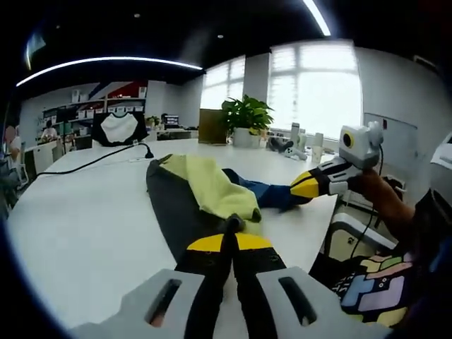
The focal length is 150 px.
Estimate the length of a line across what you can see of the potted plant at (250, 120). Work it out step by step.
True span: about 32.8 cm
Endpoints: (225, 125), (272, 117)
Span in the image = sqrt((272 - 225)^2 + (125 - 117)^2) = 48 px
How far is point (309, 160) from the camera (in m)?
0.749
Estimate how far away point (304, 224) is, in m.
0.200
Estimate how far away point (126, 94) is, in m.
3.534
